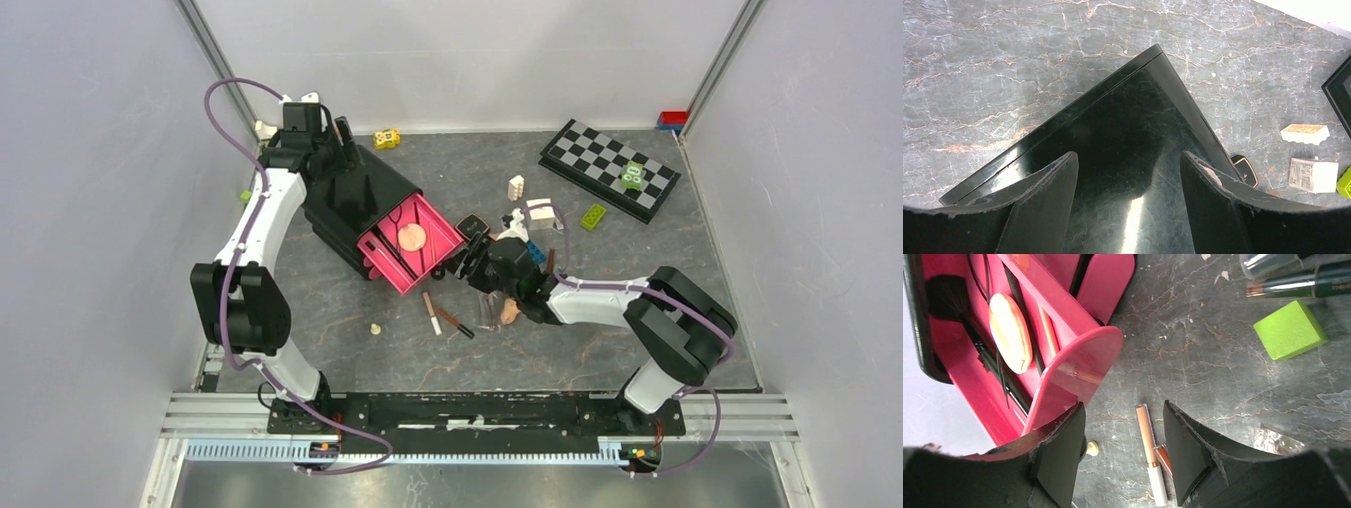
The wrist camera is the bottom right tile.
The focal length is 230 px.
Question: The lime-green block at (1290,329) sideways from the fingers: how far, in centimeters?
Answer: 9.1cm to the right

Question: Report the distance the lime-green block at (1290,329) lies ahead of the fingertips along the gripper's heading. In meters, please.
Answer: 0.018m

